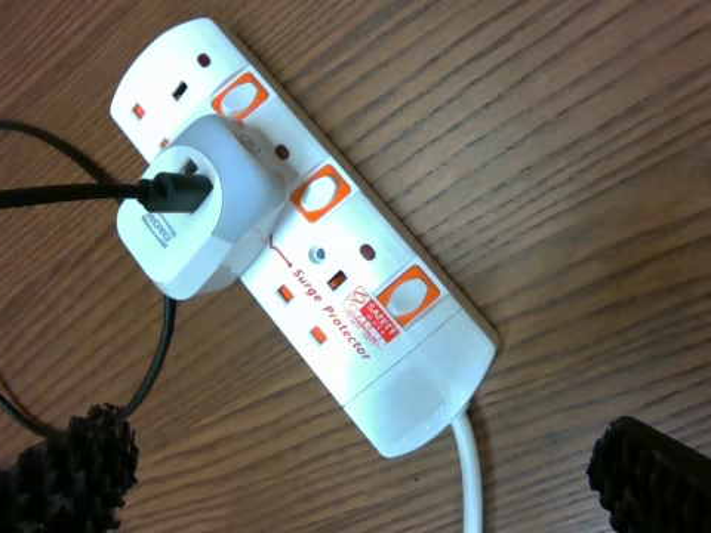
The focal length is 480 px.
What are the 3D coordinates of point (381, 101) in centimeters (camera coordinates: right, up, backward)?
(1.1, 7.1, -20.6)

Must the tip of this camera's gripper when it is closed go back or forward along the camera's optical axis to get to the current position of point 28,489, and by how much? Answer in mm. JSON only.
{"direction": "back", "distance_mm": 27}

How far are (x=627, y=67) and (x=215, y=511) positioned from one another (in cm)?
28.5

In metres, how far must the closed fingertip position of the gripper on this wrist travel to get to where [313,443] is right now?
0.15

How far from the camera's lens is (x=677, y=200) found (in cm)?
17.0

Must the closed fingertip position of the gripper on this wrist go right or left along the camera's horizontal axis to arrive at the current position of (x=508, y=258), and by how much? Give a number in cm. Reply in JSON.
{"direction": "right", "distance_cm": 5.9}

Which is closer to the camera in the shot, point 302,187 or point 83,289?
point 302,187

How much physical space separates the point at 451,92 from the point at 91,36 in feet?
0.64

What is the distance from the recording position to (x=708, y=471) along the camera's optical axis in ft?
0.22

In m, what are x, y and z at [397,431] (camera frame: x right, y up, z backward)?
(0.017, -0.065, -0.190)

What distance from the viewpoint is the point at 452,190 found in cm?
19.9

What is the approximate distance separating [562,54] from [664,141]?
0.05 m

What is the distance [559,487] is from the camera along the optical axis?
19.6 cm

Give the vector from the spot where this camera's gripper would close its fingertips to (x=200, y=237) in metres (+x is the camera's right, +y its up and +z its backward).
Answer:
(-0.059, 0.045, -0.079)

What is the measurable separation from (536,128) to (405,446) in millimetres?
136

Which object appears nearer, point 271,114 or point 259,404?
point 271,114

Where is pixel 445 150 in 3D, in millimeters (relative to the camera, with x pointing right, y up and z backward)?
(37, 48, -198)

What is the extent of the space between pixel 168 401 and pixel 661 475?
0.24 meters

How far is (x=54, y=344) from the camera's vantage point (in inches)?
11.47

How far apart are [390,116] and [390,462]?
0.16 meters

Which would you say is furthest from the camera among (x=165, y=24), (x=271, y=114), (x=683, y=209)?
(x=165, y=24)

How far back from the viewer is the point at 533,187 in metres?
0.19

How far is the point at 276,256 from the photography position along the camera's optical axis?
0.665 feet

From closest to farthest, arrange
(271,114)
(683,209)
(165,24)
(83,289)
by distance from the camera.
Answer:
(683,209) < (271,114) < (165,24) < (83,289)

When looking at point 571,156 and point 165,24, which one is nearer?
point 571,156

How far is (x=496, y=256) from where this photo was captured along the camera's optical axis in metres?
0.20

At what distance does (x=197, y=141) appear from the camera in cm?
17.1
